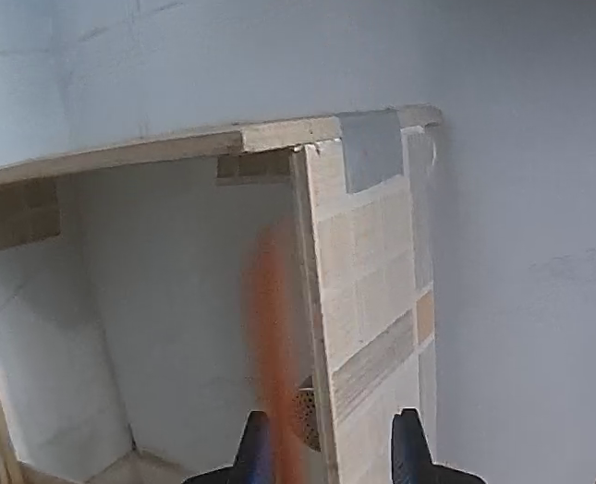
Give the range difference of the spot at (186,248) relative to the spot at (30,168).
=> It's 169 mm farther away.
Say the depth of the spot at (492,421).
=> Depth: 284 mm.
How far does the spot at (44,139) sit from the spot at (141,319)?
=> About 159 mm apart.
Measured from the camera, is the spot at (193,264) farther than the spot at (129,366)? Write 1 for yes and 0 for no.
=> 0
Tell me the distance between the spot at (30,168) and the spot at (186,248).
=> I'd say 175 mm.
